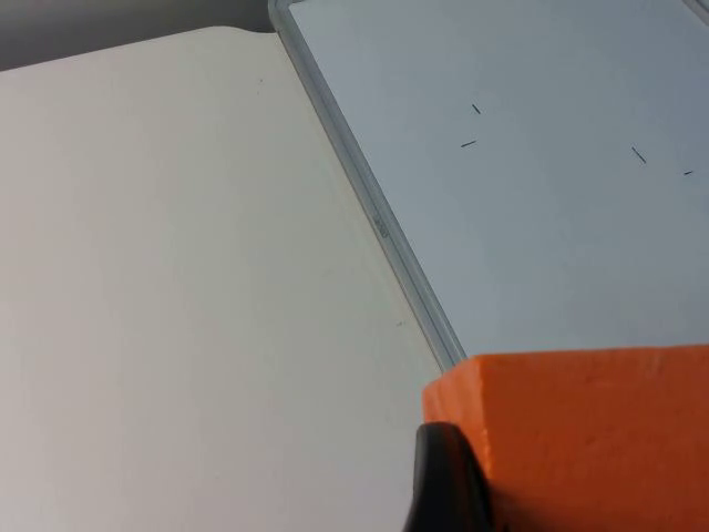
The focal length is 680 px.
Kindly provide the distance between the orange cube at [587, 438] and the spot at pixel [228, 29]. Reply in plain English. Estimated: 625mm.
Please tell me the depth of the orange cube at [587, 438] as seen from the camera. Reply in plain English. 109mm or so.
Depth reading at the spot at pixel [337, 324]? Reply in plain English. 465mm from the camera.
